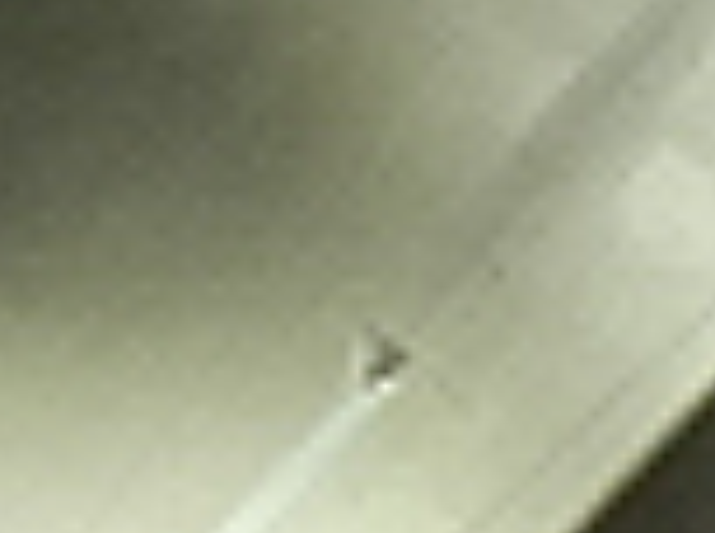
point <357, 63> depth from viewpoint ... 0.14 m.
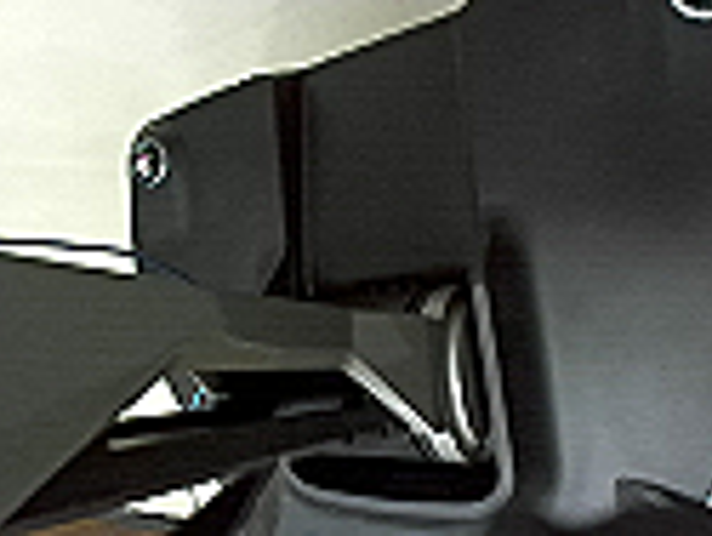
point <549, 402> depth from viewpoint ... 0.37 m.
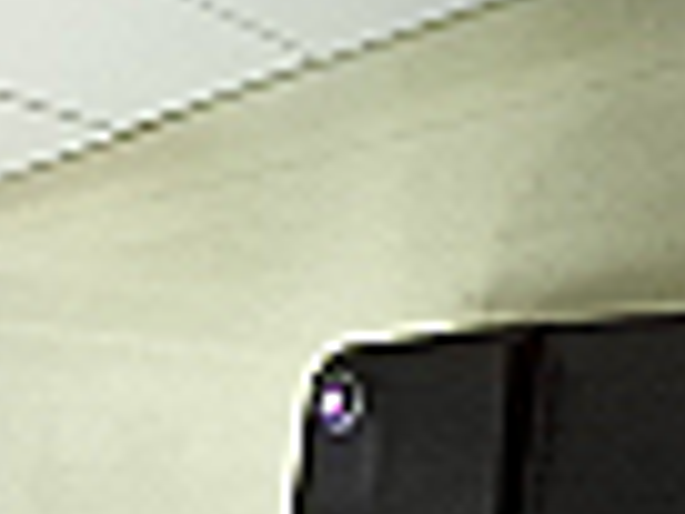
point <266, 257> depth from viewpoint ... 1.39 m.
